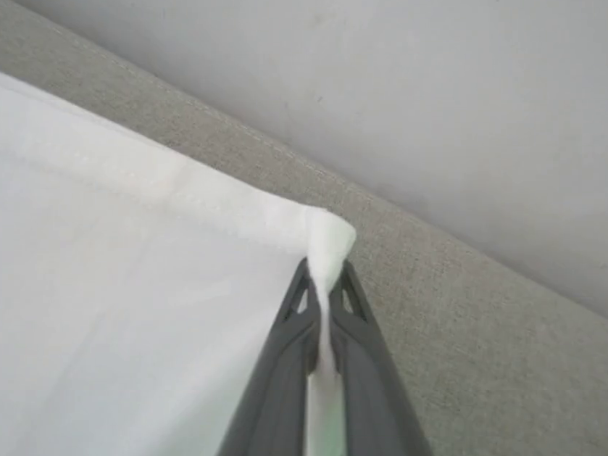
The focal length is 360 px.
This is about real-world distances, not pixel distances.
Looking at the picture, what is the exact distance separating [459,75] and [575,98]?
7.0cm

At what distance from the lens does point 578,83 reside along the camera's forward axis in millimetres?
191

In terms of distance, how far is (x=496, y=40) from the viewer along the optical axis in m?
0.194

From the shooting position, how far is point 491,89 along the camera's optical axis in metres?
0.220

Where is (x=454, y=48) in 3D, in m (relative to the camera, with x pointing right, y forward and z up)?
(0.092, 0.209, 0.110)

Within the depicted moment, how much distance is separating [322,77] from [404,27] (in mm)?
77

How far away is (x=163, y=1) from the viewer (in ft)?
0.919

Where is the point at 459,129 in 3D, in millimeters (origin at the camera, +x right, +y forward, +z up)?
(115, 256, 73)

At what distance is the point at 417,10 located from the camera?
0.658ft

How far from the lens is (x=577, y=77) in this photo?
18.9 cm

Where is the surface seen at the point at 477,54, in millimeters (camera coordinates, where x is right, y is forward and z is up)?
(105, 205, 105)

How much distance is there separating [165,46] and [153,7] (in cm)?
3.6

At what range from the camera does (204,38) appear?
0.295 meters

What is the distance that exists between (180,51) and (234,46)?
6.2 centimetres

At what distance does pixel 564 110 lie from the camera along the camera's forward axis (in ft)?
0.684

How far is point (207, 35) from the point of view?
0.949 ft
